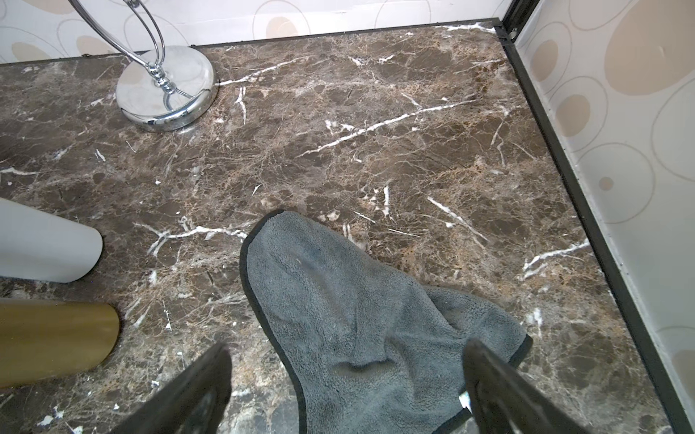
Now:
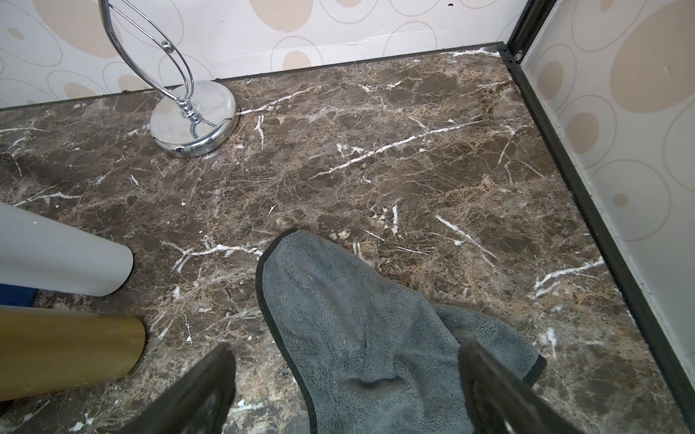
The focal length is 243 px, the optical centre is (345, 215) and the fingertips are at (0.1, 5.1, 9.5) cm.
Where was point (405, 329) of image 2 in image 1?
[396, 312]
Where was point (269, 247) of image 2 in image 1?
[254, 229]
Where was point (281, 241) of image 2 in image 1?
[266, 223]
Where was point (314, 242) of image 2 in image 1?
[302, 224]
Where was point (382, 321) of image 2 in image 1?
[373, 304]
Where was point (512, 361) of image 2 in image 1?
[500, 341]
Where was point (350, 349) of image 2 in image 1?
[340, 333]
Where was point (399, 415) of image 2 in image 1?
[390, 396]
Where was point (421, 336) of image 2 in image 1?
[412, 318]
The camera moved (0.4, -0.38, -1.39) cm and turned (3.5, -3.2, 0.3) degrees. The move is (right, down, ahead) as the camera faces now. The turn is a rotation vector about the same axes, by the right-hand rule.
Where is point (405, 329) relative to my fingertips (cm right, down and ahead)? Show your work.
Match in image 1: (396, 312)
Lens distortion: small
Without the rotation = (396, 312) rotated by (-3.5, 3.2, -0.3) degrees = (413, 331)
Disparity in x = 413 − 405 = 8 px, too small to triangulate
Depth ≈ 24.5 cm
Right of the camera ≈ 6.0 cm
Down from the camera ≈ 10.7 cm
From the fingertips = (right, down, depth) − fingertips = (6.0, 10.7, 24.5) − (0.1, 5.1, 9.5) = (5.9, 5.6, 15.0) cm
Between the fingers? no
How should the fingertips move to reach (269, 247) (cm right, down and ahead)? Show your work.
Match in image 1: (254, 229)
Lens distortion: small
Without the rotation = (254, 229) rotated by (-3.5, 3.2, -0.3) degrees = (269, 244)
Disparity in y = 244 − 247 = -3 px, too small to triangulate
Depth ≈ 30.5 cm
Right of the camera ≈ -9.6 cm
Down from the camera ≈ 3.8 cm
From the fingertips = (right, down, depth) − fingertips = (-9.6, 3.8, 30.5) − (0.1, 5.1, 9.5) = (-9.7, -1.3, 21.0) cm
Between the fingers? no
